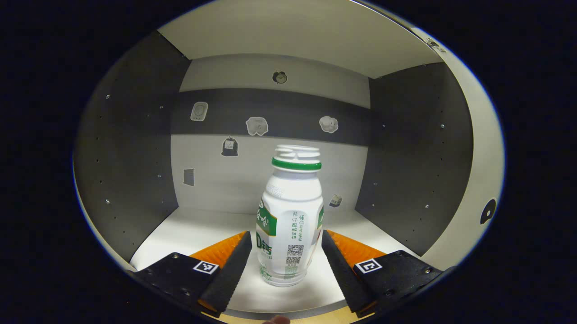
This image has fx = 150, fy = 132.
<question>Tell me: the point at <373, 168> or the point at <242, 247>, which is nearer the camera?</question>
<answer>the point at <242, 247></answer>
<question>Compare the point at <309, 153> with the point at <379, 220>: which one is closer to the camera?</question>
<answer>the point at <309, 153></answer>
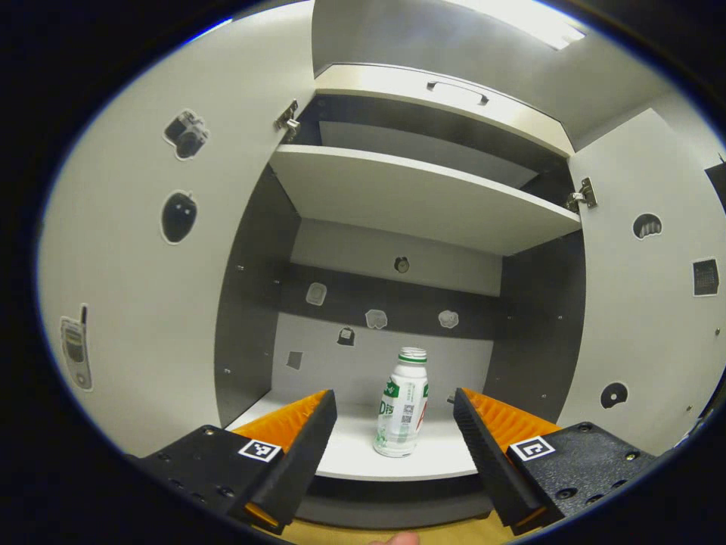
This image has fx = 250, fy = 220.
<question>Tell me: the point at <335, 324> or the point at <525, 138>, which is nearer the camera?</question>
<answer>the point at <525, 138></answer>
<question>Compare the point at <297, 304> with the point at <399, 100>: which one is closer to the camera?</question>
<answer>the point at <399, 100></answer>
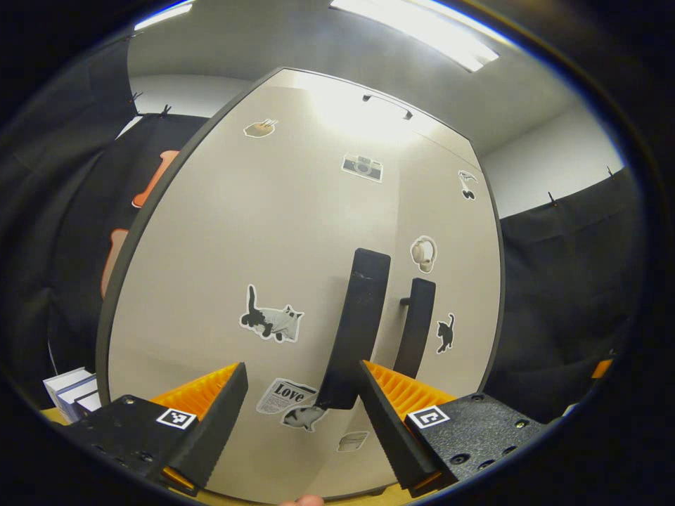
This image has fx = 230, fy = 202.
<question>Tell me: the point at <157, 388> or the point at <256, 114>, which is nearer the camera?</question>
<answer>the point at <157, 388></answer>
